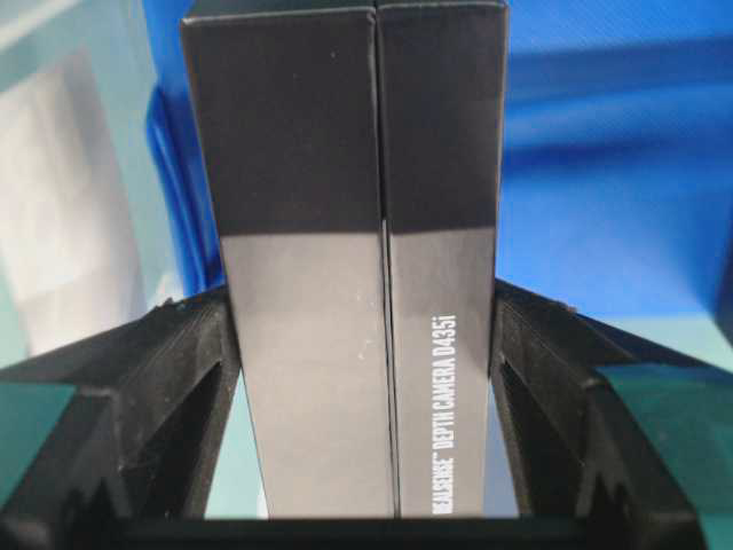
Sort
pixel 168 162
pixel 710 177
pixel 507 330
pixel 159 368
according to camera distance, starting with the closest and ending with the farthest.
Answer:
pixel 159 368
pixel 507 330
pixel 168 162
pixel 710 177

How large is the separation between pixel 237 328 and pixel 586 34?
5.84 inches

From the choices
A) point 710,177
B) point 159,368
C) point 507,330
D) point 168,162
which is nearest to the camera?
point 159,368

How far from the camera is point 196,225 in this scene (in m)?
0.247

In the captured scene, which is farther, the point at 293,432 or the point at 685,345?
the point at 685,345

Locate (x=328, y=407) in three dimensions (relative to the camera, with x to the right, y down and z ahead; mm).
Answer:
(-6, 29, 155)

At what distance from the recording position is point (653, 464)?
8.5cm

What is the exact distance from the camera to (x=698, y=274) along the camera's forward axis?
10.79 inches

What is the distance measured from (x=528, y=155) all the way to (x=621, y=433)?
0.168m

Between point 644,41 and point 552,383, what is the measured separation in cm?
15.3

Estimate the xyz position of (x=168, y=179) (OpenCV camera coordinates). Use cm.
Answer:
(-5.8, -2.8, 22.7)

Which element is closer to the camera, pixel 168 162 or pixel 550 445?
pixel 550 445

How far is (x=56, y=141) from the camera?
0.722 ft

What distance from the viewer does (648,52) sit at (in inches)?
8.95

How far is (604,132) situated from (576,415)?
163 millimetres

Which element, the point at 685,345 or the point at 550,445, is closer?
the point at 550,445

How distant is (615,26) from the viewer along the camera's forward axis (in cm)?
22.1

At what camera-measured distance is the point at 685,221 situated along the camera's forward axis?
0.262 meters

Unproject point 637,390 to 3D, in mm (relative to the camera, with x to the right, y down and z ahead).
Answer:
(39, 17, 101)

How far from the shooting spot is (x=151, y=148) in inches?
8.67

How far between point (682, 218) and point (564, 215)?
4.3 cm

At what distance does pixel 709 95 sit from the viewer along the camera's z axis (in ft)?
0.775

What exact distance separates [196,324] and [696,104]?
18.6 cm
